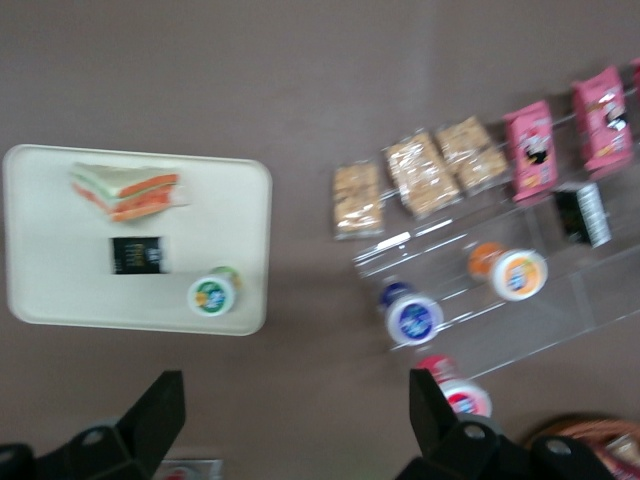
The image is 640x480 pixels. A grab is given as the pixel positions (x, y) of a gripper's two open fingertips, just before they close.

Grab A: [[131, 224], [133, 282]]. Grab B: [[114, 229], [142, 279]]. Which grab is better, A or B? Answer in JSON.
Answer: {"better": "B", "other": "blocked"}

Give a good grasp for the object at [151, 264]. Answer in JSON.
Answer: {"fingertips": [[119, 230], [160, 276]]}

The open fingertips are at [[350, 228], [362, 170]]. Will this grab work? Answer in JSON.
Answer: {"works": false, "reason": "too_narrow"}

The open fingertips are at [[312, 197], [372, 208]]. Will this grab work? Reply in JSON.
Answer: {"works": false, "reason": "finger_hits_object"}

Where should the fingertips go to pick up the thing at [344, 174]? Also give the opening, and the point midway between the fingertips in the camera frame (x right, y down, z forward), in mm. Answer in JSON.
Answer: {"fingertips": [[327, 200], [385, 197]], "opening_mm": 83, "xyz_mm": [46, -60, 556]}

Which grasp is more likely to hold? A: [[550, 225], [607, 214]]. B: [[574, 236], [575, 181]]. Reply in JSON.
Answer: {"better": "A", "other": "finger_hits_object"}

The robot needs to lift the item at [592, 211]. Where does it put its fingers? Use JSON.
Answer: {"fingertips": [[549, 220], [600, 197]]}

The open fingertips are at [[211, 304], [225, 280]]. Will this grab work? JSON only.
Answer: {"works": false, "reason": "too_narrow"}

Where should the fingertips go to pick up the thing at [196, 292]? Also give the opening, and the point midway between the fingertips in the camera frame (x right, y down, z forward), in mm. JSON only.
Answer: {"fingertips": [[195, 273], [236, 309]], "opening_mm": 76, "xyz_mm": [-151, 71, 537]}

